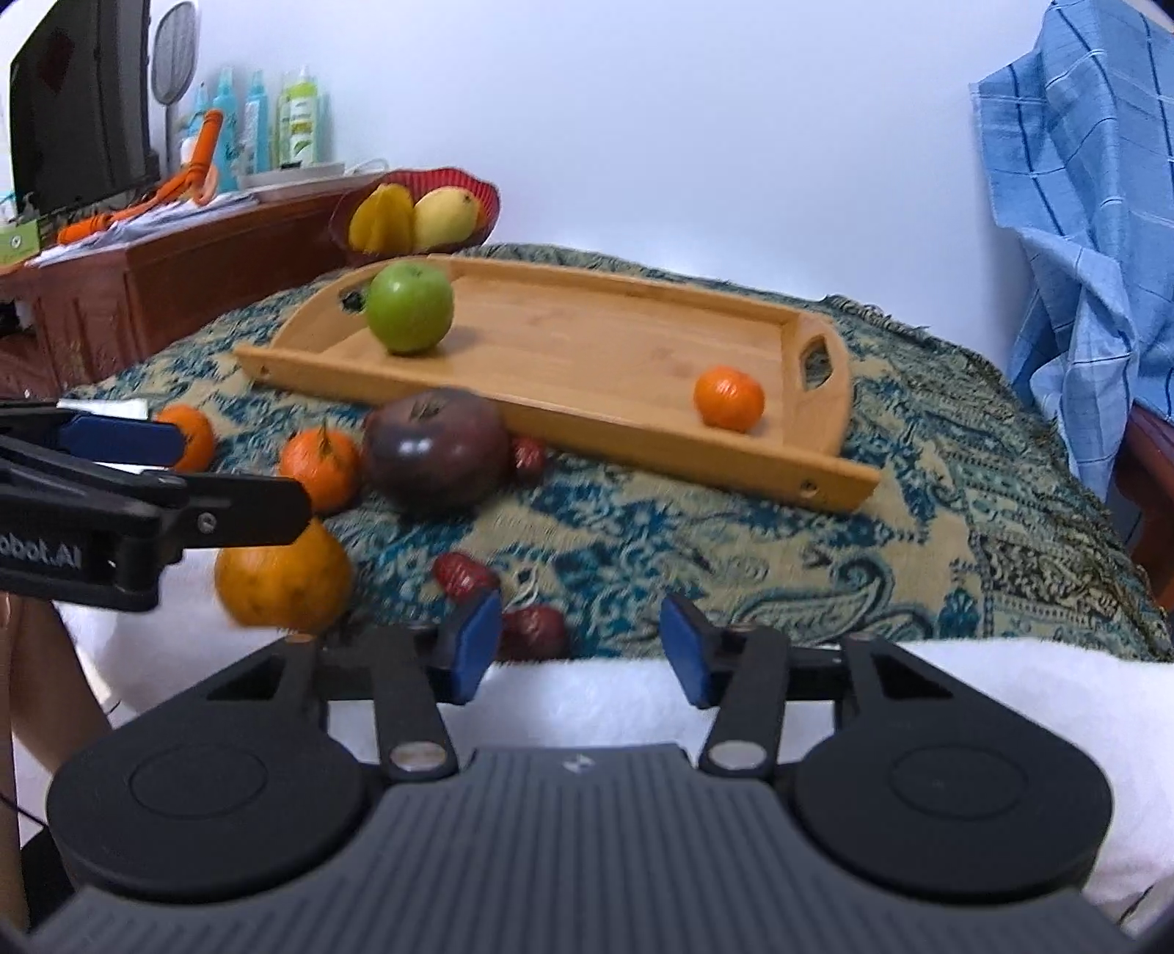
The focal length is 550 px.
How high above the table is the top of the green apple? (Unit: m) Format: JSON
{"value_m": 0.063}

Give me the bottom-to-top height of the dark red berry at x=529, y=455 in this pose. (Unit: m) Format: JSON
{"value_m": 0.018}

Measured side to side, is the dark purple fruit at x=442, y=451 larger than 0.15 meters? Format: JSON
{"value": false}

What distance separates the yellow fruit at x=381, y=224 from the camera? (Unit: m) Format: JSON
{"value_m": 0.552}

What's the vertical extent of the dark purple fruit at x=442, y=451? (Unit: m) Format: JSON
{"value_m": 0.042}

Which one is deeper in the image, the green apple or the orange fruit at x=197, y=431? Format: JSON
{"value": "green apple"}

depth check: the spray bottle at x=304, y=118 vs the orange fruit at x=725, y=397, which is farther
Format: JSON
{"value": "spray bottle"}

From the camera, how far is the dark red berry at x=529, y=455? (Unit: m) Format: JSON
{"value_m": 0.246}

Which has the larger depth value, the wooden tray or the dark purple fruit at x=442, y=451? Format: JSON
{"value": "wooden tray"}

